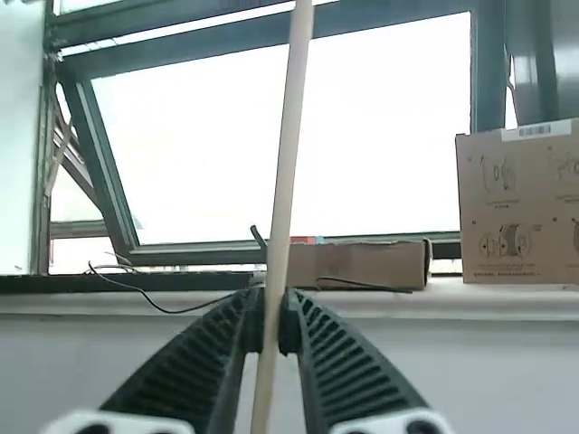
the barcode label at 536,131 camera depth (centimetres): 46.0
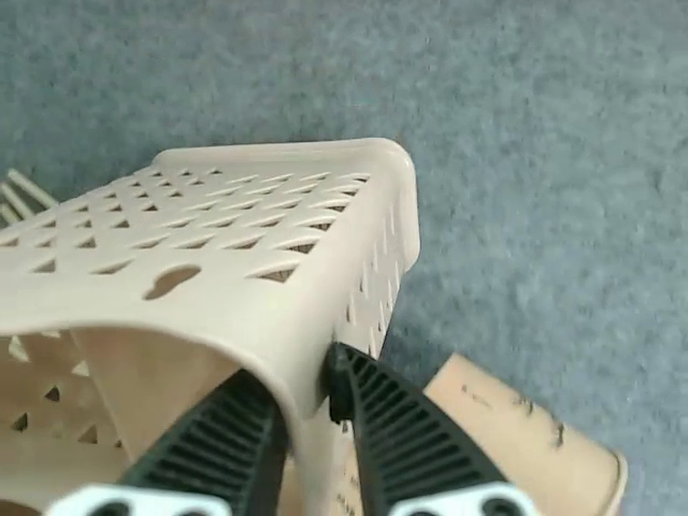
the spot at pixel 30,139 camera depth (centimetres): 31.0
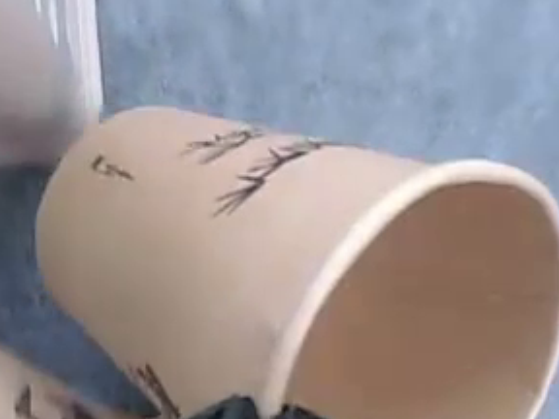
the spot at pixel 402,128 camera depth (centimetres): 25.1
